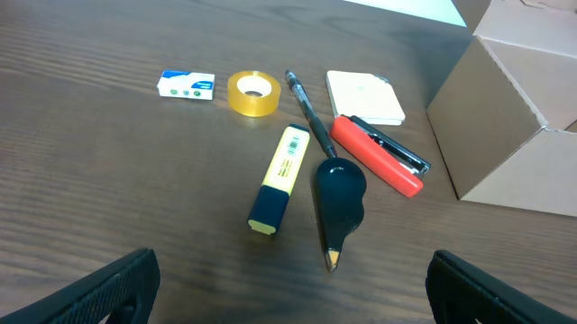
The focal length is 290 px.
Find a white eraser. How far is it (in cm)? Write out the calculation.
Location: (187, 85)
Edges: (158, 82), (213, 87)
Apparent span = sqrt((213 - 158)**2 + (87 - 82)**2) = 55 px
True span ~ 5.4 cm
Depth = focal length * true span / apparent span = 290 * 5.4 / 55 = 28.5 cm
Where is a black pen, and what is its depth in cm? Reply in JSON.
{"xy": [302, 94], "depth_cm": 32.4}
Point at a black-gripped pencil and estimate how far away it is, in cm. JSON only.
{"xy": [338, 193], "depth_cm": 24.4}
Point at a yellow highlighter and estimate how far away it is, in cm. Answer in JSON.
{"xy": [280, 178], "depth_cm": 24.1}
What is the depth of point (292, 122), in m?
0.31
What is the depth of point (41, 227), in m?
0.20
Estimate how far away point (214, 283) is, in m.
0.20
